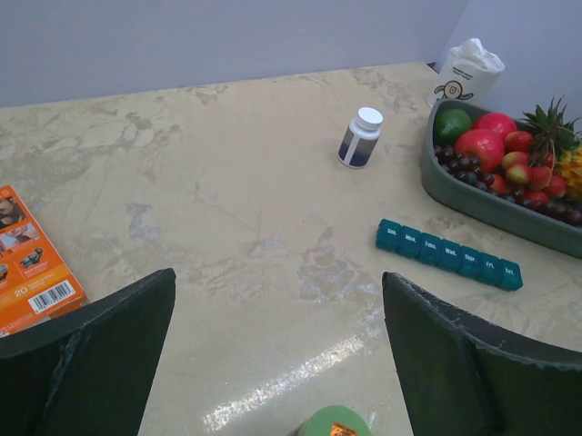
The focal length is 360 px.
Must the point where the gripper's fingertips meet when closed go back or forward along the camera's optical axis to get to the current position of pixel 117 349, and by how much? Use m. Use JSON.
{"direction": "back", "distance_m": 0.049}

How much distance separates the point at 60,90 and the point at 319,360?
53.6 centimetres

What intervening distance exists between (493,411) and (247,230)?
40.4 cm

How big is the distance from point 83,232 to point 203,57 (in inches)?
14.31

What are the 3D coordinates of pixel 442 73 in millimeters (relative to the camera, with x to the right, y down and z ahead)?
(297, -301, 717)

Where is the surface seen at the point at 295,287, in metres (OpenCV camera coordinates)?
(-0.002, 0.079, 0.419)

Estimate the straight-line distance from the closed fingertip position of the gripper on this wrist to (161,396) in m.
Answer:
0.25

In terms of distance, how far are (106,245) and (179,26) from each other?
1.194ft

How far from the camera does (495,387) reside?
66 millimetres

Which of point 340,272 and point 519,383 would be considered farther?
point 340,272

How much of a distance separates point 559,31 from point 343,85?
0.43 metres

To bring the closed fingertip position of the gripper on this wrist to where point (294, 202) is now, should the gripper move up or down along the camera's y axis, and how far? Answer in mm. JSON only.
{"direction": "up", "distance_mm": 51}

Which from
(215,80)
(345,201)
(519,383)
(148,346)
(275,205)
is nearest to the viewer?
(519,383)

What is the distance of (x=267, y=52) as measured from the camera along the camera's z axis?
25.90 inches

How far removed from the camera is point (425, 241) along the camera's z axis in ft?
1.56

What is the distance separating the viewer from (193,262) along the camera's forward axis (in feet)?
1.35

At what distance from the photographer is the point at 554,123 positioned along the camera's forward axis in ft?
1.95

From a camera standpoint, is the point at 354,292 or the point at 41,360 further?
the point at 354,292

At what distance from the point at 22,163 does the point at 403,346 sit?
523 millimetres

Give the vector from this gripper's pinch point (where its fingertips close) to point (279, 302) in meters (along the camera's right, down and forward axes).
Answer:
(-0.011, 0.068, 0.256)

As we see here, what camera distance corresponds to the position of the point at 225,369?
1.139 ft

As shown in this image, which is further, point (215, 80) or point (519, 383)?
point (215, 80)

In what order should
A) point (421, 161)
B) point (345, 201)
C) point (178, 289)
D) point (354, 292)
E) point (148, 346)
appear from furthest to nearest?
point (421, 161) > point (345, 201) > point (354, 292) > point (178, 289) > point (148, 346)

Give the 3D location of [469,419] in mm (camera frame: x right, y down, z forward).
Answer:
(37, 42, 75)

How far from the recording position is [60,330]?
83 millimetres

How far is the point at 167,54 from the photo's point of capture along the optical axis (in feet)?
1.87

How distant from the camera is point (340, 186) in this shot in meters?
0.54
